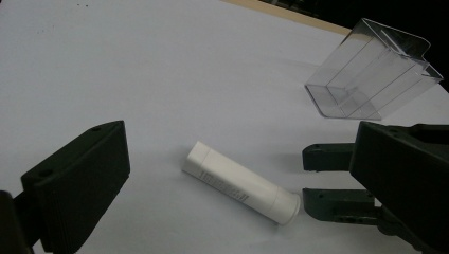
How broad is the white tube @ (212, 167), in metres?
Roughly 0.024 m
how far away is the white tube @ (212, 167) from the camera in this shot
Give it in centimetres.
Roughly 16.7 cm
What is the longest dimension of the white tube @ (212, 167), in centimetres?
Roughly 8.8 cm
